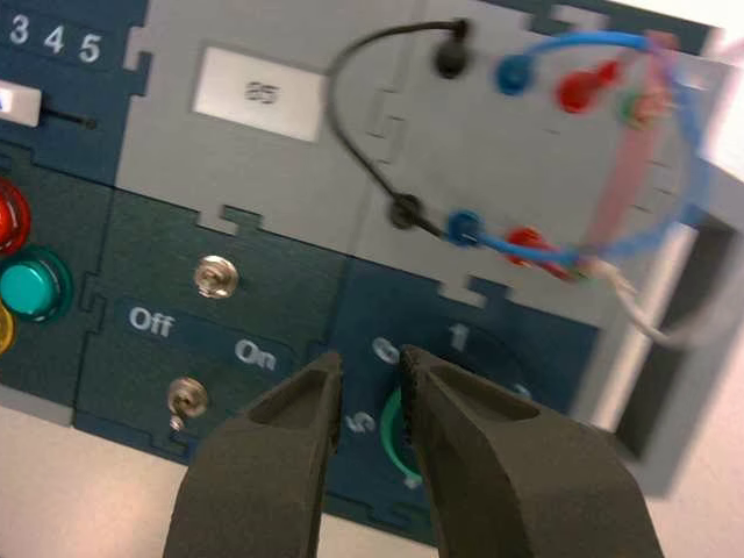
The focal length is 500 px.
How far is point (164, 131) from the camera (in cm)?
19.3
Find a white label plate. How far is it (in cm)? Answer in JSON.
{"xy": [258, 93], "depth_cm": 18.7}
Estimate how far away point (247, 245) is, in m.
0.196
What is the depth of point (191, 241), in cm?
19.8
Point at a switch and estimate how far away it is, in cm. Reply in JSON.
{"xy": [8, 101], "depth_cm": 18.3}
